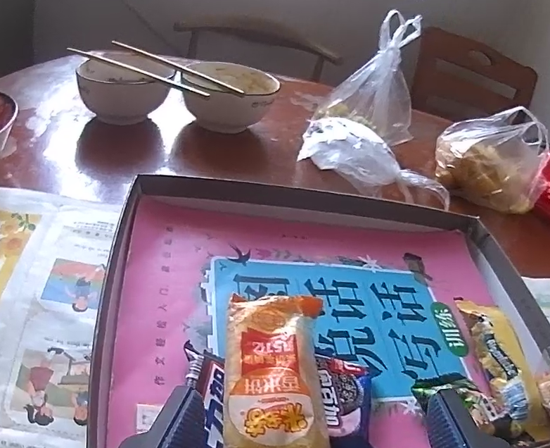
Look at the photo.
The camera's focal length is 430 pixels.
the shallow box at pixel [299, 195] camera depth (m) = 0.34
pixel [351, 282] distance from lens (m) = 0.31
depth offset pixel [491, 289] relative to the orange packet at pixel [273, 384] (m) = 0.16
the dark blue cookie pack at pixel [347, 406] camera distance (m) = 0.20
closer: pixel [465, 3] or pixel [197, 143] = pixel [197, 143]
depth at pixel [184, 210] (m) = 0.33
